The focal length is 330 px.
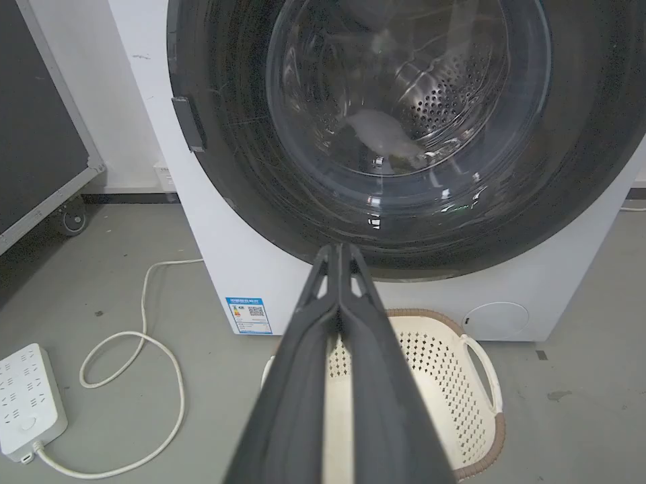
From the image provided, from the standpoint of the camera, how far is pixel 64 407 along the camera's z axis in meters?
0.640

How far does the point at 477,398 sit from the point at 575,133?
0.360 meters

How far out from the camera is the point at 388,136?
1.422 feet

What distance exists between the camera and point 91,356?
724 mm

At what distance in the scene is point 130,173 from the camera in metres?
1.154

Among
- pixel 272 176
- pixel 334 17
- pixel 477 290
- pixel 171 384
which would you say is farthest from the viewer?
pixel 171 384

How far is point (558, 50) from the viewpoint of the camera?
29.4 cm

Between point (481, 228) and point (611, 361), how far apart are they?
462 millimetres

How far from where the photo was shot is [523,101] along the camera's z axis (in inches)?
13.93

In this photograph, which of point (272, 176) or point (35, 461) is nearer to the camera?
point (272, 176)

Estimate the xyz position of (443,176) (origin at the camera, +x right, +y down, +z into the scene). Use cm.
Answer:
(16.6, -9.0, 44.1)

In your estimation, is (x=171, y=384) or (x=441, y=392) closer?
(x=441, y=392)

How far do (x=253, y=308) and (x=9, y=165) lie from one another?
2.509ft

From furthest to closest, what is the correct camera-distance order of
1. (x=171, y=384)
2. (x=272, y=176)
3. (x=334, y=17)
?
(x=171, y=384)
(x=272, y=176)
(x=334, y=17)

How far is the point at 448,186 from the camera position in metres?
0.445

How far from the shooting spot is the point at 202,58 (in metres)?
0.337

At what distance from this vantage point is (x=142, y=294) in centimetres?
85.3

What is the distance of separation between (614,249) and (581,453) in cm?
57.9

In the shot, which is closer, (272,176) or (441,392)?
(272,176)

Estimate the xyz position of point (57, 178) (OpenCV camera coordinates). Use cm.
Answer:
(-77.2, -18.5, 97.0)

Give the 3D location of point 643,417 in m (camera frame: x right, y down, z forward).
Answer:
(0.541, 0.298, 0.499)

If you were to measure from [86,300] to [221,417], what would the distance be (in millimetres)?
533

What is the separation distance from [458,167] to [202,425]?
0.598 m
